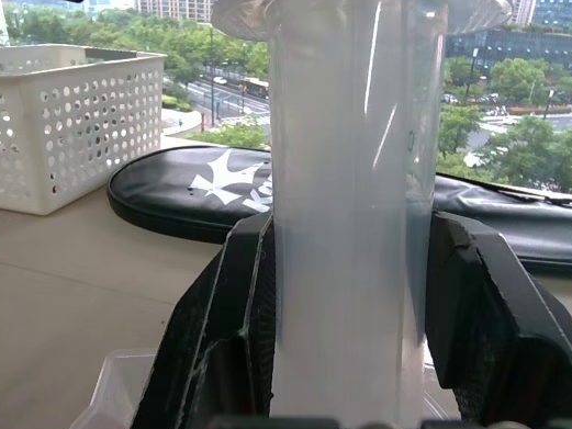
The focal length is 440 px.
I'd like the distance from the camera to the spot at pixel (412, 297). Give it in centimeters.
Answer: 8.8 cm
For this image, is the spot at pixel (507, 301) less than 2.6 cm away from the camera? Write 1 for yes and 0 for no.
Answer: 0
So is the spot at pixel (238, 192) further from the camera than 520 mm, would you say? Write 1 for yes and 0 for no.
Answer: 0
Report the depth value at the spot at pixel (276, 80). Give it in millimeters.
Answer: 88 mm
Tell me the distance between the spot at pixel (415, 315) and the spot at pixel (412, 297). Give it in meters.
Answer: 0.004 m
